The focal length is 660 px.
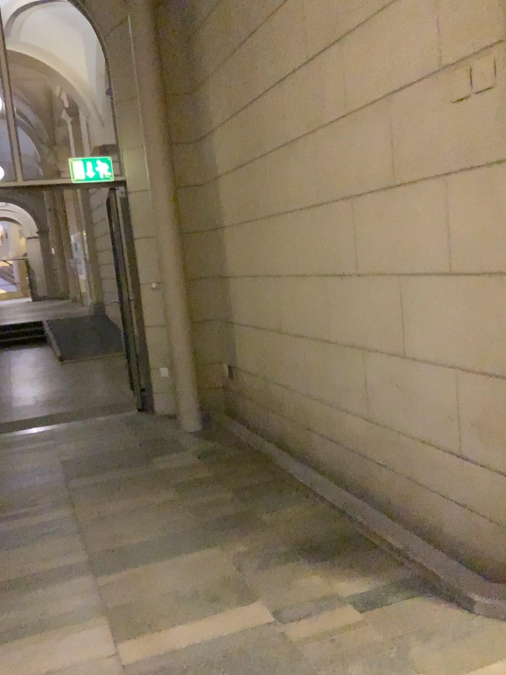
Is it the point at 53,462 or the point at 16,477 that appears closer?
the point at 16,477

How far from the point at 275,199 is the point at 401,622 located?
2.76 m

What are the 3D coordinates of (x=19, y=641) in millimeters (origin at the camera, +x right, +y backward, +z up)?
(-906, -2523, -1177)

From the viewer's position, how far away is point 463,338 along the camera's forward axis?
274 centimetres

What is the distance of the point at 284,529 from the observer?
3.35 meters

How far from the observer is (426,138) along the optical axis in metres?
2.79

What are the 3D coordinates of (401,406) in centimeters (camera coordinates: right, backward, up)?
(74, -326, -34)

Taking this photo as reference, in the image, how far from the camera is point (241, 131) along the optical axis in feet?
15.5

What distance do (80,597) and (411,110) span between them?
8.33ft

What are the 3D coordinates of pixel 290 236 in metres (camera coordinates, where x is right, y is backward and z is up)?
(0.24, -4.20, 0.64)

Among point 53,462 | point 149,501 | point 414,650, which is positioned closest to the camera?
point 414,650

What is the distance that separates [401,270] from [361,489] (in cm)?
131

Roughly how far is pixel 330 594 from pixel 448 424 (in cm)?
89

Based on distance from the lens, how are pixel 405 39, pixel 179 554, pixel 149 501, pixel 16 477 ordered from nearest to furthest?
pixel 405 39
pixel 179 554
pixel 149 501
pixel 16 477

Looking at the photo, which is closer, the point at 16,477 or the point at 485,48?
the point at 485,48

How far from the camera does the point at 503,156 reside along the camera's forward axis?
2.35 m

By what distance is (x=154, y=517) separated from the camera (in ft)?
12.0

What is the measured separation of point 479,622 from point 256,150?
3.24 meters

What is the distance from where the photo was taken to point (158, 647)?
240 cm

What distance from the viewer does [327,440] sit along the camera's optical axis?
4.07 metres

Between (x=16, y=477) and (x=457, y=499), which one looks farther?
(x=16, y=477)

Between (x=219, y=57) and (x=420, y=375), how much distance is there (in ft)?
10.3

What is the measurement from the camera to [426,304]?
2.95 meters
